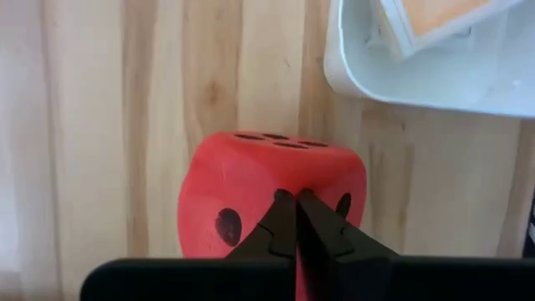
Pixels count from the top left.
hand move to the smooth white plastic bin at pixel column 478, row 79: Right: 0.132 metres, then up: 0.040 metres, then forward: 0.093 metres
